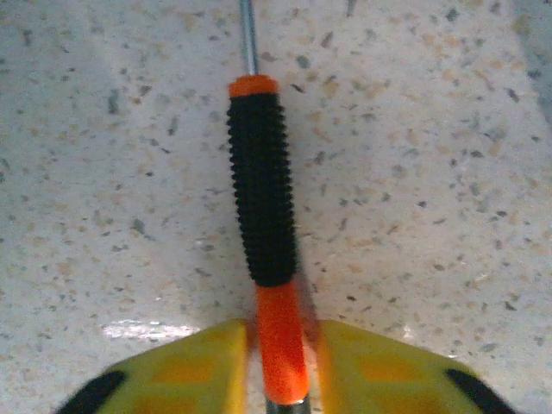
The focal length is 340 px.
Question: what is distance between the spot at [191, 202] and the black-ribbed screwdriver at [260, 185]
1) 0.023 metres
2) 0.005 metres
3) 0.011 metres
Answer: 1

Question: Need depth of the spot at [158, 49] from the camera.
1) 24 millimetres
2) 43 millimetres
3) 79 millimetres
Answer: 3

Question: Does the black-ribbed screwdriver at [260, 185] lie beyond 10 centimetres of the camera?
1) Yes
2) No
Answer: 2

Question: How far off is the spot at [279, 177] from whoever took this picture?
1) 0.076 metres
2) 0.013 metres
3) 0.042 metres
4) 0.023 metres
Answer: 1

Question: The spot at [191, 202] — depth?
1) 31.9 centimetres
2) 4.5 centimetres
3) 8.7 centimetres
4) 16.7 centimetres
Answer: 3

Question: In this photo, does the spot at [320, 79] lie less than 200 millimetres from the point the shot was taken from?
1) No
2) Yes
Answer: 2

